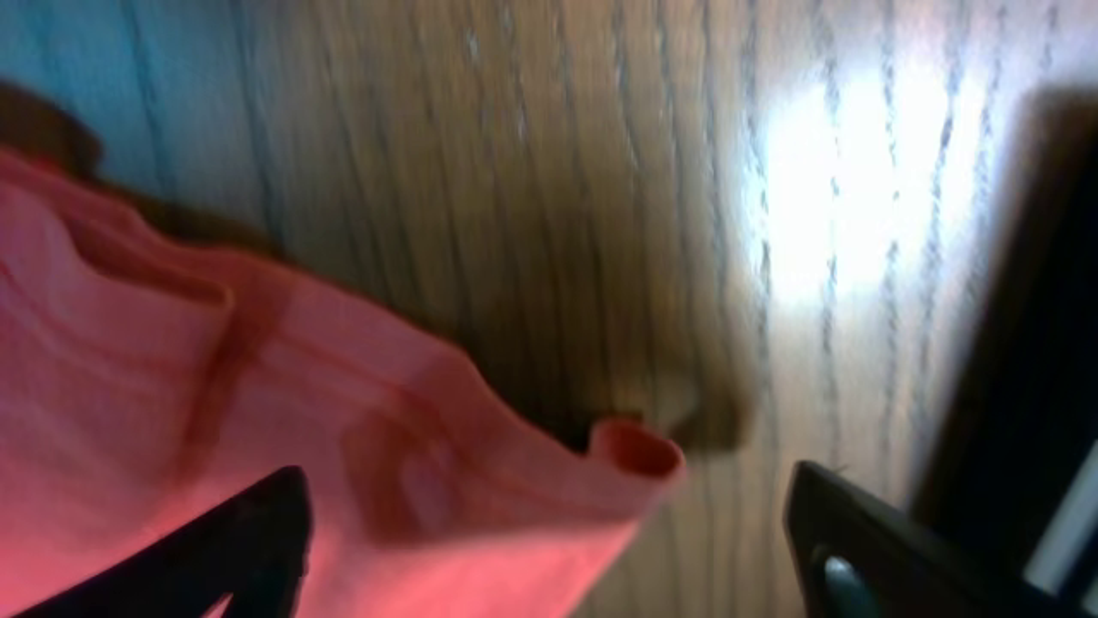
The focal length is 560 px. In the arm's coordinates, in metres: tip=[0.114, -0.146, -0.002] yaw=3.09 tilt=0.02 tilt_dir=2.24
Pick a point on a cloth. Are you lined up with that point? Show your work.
Cloth: at (199, 369)
Where the gripper would land: (542, 511)
Offset right in the picture ~ -0.056 m
Offset up in the picture ~ 0.023 m
Picture right, in the arm's axes = (cos(yaw), sin(yaw)) = (cos(3.09), sin(3.09)) = (-0.999, 0.052)
Picture up, in the arm's axes = (-sin(yaw), cos(yaw)) = (-0.052, -0.999)
Move = offset right * picture right + offset up * picture up = -0.056 * (-0.999, 0.052) + 0.023 * (-0.052, -0.999) = (0.055, -0.026) m
Goal = tip + move = (0.114, -0.146) + (0.055, -0.026) = (0.169, -0.172) m
Distance to move = sqrt(0.055**2 + (-0.026)**2) = 0.061 m
Lined up (within 0.02 m)? 0.061 >= 0.02, so no
